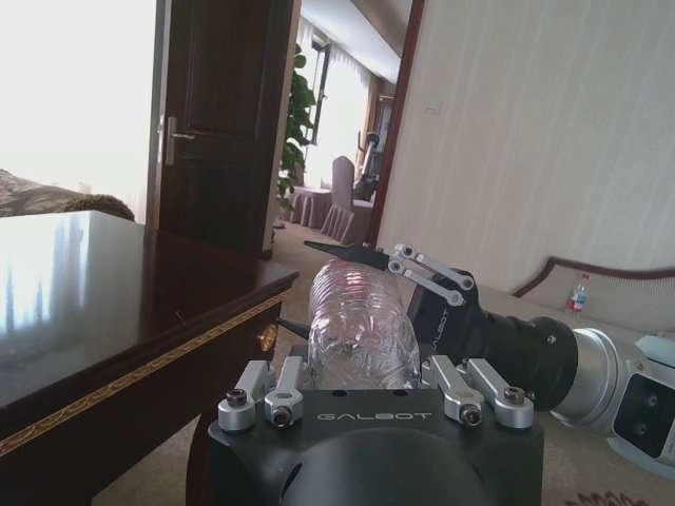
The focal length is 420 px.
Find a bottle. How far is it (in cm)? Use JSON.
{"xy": [577, 297], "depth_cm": 202.1}
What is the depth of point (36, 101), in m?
2.028
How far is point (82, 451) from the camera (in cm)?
34.8
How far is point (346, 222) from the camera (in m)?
4.028
